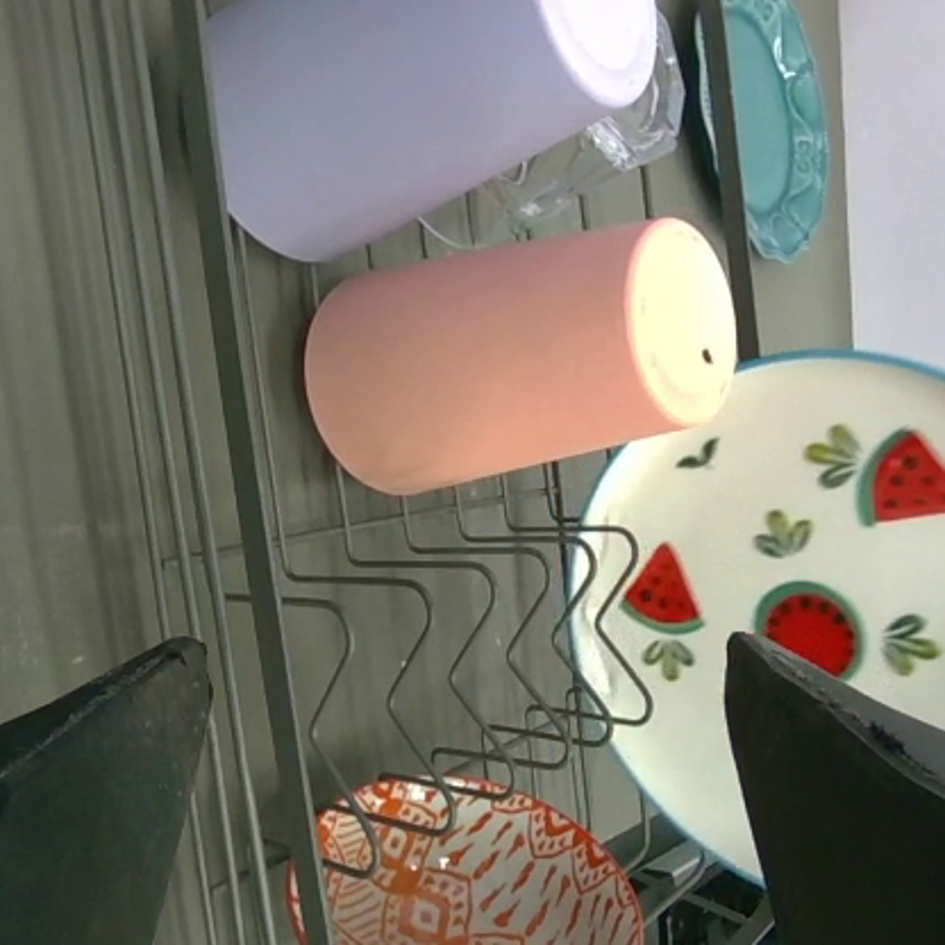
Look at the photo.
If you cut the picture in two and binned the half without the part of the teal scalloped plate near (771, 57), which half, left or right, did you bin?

left

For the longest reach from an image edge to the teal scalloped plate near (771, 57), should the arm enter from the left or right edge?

left

